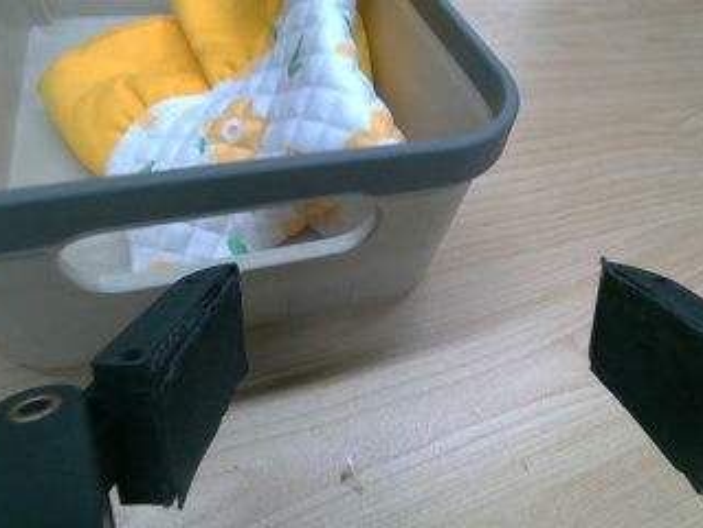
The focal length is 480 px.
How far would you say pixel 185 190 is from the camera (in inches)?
4.40

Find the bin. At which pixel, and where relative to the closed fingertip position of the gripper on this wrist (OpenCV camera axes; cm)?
(236, 181), offset (-4.1, -2.7, 0.1)

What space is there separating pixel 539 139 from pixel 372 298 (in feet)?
0.547

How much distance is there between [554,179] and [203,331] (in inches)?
9.47

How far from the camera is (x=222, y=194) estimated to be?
11.6cm

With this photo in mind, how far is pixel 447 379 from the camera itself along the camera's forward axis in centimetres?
18.6

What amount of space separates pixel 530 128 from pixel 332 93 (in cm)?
18.5

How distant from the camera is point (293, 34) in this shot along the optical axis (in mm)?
177

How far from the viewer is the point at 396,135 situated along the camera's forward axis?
15.5 cm

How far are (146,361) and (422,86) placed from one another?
17.2 cm

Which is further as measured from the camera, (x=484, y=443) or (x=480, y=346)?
(x=480, y=346)

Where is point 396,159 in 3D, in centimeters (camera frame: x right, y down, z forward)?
(1.2, -2.7, 12.4)

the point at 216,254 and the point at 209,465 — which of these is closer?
the point at 209,465

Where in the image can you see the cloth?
[266, 93]

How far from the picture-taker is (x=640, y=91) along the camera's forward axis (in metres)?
0.340

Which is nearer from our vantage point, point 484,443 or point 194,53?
point 484,443

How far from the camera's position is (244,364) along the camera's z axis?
10.0 centimetres

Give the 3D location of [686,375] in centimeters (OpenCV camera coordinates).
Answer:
(5.2, 1.7, 7.1)

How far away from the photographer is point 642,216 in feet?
0.840
